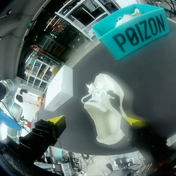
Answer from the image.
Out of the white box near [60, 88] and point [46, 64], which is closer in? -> The white box near [60, 88] is the nearer one.
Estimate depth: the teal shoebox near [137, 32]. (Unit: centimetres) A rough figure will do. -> 22 centimetres or so.
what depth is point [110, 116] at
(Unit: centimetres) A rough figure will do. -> Maybe 21 centimetres.
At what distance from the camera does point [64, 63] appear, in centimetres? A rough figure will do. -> The camera is 351 centimetres from point [64, 63].
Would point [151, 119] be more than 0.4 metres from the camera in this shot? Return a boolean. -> False
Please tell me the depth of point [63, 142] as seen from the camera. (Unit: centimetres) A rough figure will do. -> Approximately 45 centimetres.
